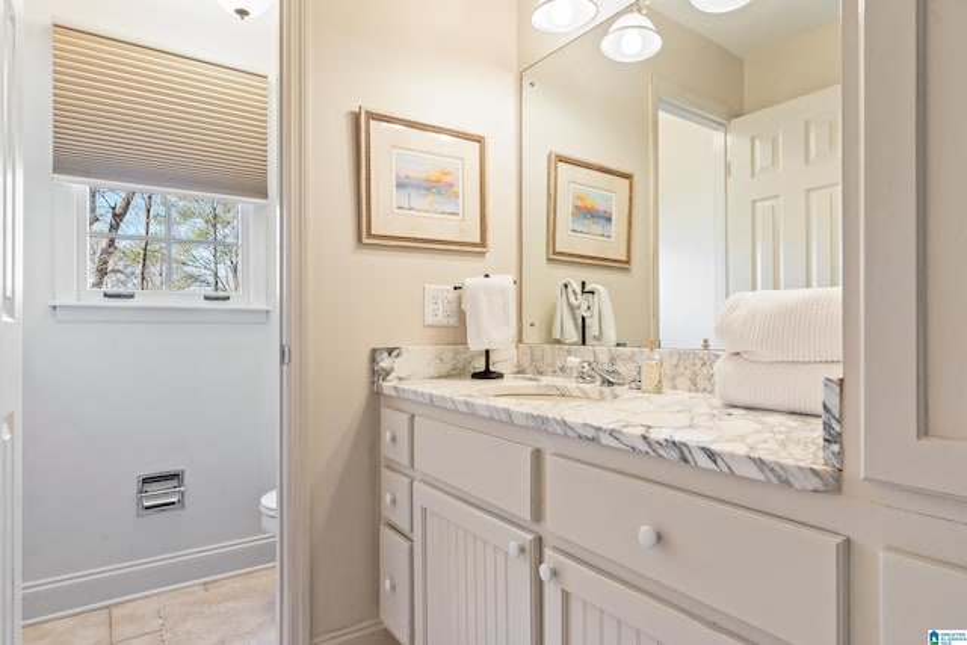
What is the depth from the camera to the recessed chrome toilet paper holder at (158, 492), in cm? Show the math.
Edge pixels: (137, 492), (185, 492)
True size parallel to the image plane ≈ 19.6 cm
Apparent size = 185 − 137 = 48 px
Focal length ≈ 520 px
Distance from the camera = focal length × true size / apparent size = 520 × 19.6 / 48 = 212.3 cm
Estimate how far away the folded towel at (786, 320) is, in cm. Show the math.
Edge pixels: (716, 324), (842, 324)
True size parallel to the image plane ≈ 22.8 cm
Apparent size = 842 − 716 = 126 px
Distance from the camera = focal length × true size / apparent size = 520 × 22.8 / 126 = 94.1 cm
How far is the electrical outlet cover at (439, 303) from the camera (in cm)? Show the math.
Edge pixels: (441, 284), (441, 327)
True size parallel to the image plane ≈ 14.1 cm
Apparent size = 327 − 284 = 43 px
Distance from the camera = focal length × true size / apparent size = 520 × 14.1 / 43 = 170.5 cm
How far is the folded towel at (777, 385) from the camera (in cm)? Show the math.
Edge pixels: (714, 366), (842, 377)
True size parallel to the image plane ≈ 23.6 cm
Apparent size = √((842 − 714)² + (377 − 366)²) = 128 px
Distance from the camera = focal length × true size / apparent size = 520 × 23.6 / 128 = 95.9 cm
